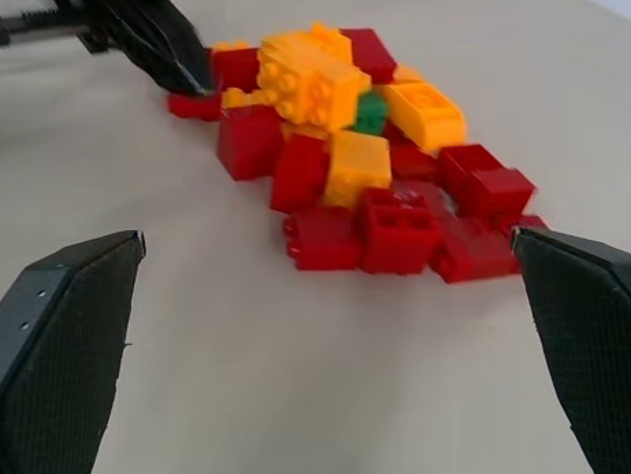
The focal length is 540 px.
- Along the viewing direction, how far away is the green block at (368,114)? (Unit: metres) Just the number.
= 0.325
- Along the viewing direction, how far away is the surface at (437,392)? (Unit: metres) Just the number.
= 0.212
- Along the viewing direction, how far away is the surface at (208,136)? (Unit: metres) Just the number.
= 0.318
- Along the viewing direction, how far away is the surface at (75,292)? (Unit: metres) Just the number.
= 0.072
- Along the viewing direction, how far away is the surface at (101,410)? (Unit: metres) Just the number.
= 0.081
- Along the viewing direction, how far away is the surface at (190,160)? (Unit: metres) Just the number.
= 0.296
